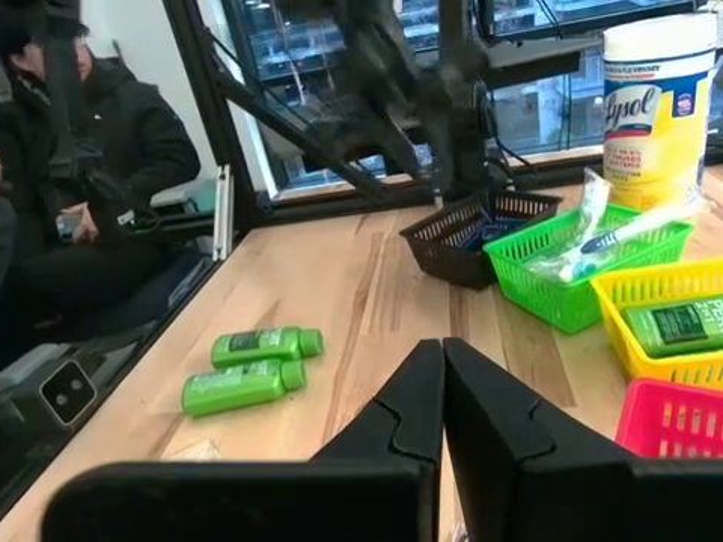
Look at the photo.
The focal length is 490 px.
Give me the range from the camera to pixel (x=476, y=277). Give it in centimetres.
Somewhere near 48.8 cm.
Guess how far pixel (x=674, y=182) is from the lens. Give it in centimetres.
Somewhere near 52.3 cm.
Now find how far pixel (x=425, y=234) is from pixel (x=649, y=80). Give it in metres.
Around 0.288 m.
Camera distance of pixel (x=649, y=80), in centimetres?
Depth: 48.6 cm.
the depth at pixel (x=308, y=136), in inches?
Roughly 30.6 in.
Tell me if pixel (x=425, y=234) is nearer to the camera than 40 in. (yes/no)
Yes.
